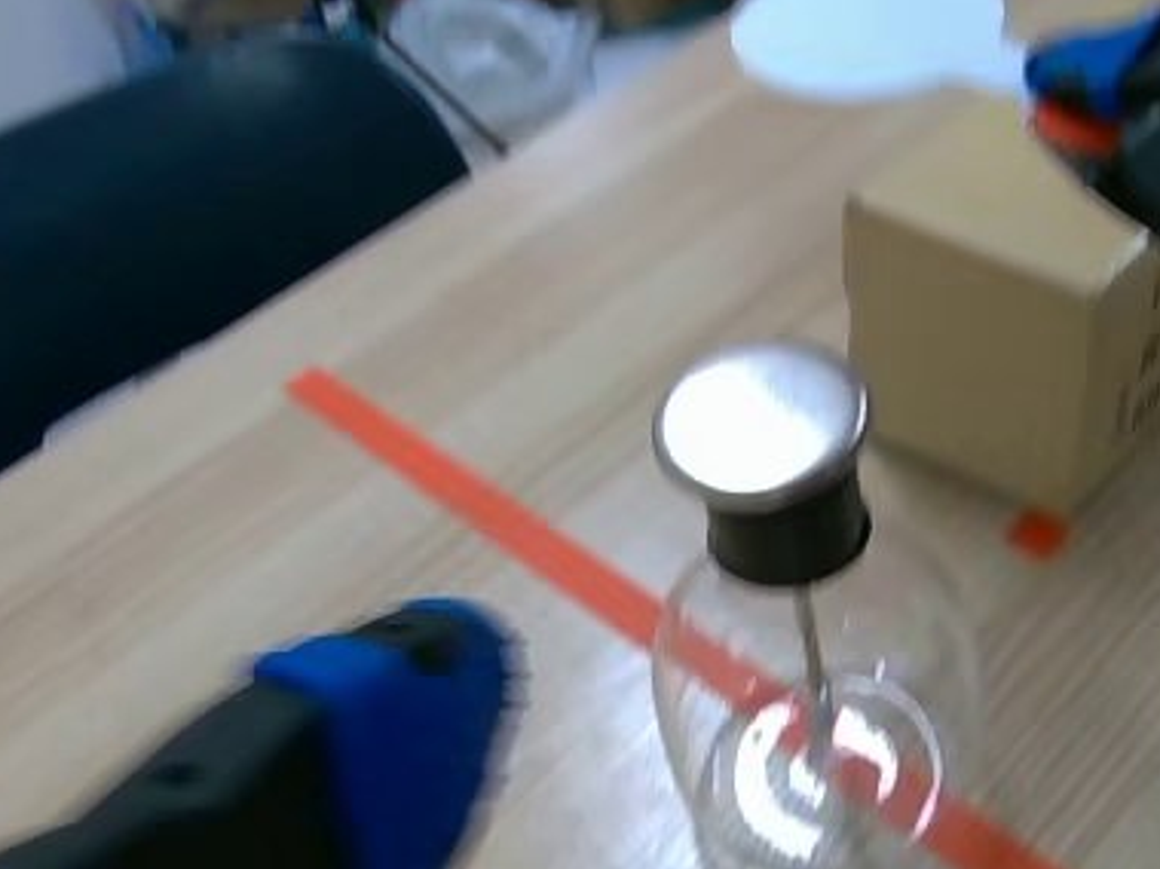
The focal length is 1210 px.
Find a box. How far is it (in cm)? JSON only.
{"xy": [1026, 325], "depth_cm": 38.4}
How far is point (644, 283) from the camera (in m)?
0.55
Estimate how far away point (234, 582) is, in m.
0.46
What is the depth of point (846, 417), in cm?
25.7
